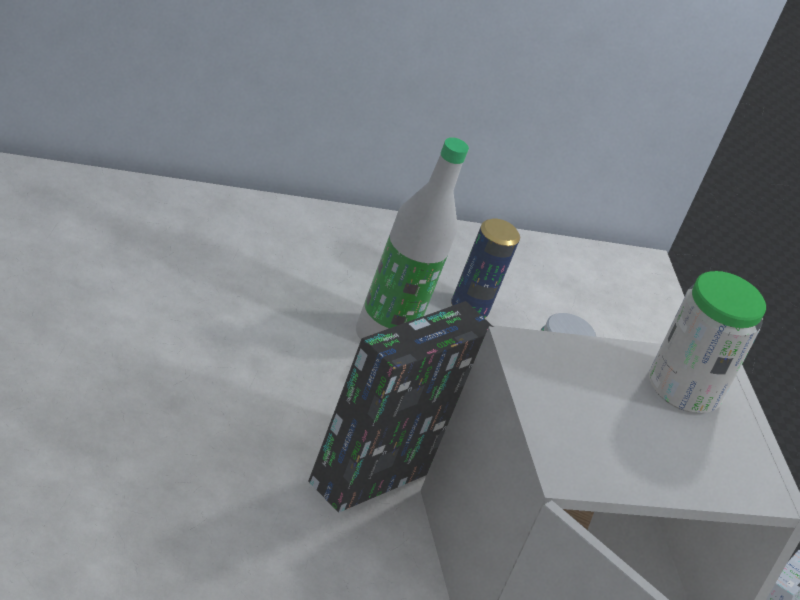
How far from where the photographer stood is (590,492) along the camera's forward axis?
2.227m

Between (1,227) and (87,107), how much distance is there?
0.214 meters

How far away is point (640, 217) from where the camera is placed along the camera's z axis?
3.069m

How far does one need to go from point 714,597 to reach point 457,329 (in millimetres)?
421

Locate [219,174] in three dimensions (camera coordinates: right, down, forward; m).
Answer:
(-0.241, -0.168, 2.906)

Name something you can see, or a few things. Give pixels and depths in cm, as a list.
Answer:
- box (397, 405): 240.2 cm
- can (487, 265): 277.5 cm

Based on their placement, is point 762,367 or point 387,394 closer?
point 387,394

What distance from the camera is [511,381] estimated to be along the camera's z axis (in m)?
2.331

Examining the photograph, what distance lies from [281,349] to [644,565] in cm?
51.5

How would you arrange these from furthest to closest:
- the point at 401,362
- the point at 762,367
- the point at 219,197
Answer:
1. the point at 762,367
2. the point at 219,197
3. the point at 401,362

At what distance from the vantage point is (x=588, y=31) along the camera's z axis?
9.345 ft

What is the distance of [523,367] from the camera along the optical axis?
92.79 inches

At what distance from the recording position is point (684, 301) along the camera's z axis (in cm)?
234.0

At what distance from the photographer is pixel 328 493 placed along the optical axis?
8.128 feet

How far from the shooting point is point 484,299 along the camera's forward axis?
9.216 feet

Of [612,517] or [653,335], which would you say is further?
[653,335]

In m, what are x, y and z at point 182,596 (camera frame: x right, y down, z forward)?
(-0.230, 0.314, 2.303)

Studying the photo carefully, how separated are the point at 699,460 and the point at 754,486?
6.4 cm
